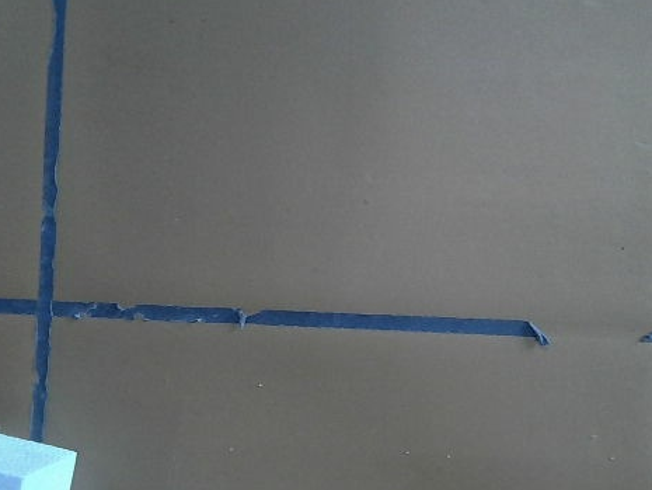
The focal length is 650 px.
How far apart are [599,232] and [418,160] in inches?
4.74

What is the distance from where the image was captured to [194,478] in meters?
0.41

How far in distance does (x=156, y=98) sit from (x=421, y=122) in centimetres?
16.9

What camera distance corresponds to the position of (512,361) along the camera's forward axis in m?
0.39

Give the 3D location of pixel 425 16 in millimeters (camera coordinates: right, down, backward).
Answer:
(63, -144, -412)

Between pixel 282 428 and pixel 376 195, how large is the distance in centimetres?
15.7

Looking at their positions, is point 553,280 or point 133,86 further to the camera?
point 133,86

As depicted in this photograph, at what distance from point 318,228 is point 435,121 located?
9.9 centimetres

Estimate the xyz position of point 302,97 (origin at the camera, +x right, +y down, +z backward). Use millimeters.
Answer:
(-15, -93, -415)

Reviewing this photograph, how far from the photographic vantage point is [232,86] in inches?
16.54

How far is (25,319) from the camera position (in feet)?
1.39

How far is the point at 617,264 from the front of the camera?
389 millimetres

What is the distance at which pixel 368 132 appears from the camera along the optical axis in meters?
0.41

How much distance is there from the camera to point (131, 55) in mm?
428

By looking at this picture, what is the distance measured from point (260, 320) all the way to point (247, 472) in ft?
0.31

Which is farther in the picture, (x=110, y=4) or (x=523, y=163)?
(x=110, y=4)

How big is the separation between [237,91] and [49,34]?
0.418 ft

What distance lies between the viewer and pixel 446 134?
1.329 ft

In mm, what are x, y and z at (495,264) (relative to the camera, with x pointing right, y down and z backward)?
(105, 12, -396)

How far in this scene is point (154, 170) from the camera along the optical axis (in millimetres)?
421

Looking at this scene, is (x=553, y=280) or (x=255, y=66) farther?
(x=255, y=66)
